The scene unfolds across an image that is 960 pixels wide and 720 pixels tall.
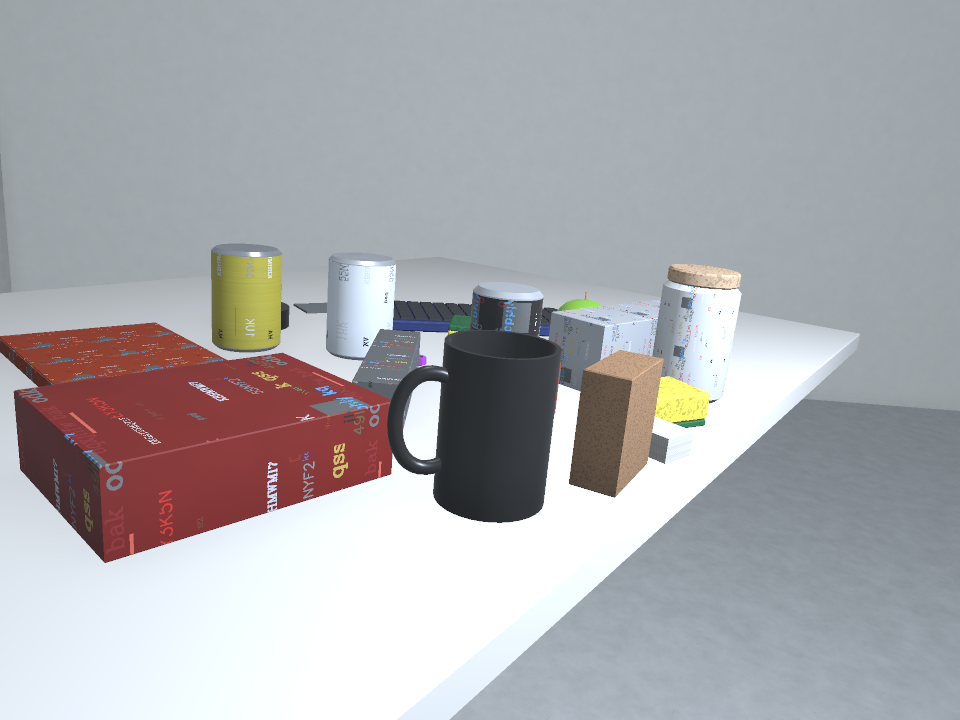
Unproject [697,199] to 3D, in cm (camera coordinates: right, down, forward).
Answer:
(113.1, -83.5, 381.3)

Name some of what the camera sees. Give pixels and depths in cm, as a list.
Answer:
- box (615, 421): 51.1 cm
- can (358, 302): 78.8 cm

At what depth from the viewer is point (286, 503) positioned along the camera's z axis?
46.6 cm

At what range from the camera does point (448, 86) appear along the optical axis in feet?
11.962

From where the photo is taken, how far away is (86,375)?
636 millimetres

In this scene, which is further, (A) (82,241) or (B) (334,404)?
(A) (82,241)

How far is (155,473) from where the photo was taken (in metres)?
0.398

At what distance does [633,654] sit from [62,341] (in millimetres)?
1516

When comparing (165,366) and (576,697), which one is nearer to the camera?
(165,366)

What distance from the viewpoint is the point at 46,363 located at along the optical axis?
0.658 m

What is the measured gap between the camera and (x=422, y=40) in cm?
358.8

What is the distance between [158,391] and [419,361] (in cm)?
35.0

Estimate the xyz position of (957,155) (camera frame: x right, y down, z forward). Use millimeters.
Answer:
(2461, -1054, 3778)

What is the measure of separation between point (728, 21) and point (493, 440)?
12.363 feet

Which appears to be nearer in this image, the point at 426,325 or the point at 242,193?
the point at 426,325

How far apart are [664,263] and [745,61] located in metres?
1.058

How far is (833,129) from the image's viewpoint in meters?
3.733

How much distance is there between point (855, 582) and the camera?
221.5 centimetres
